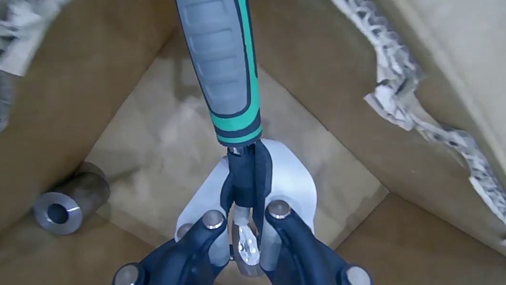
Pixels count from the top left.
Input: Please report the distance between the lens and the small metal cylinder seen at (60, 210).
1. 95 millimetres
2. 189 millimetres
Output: 2
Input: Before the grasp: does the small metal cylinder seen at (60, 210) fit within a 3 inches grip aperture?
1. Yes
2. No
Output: 1
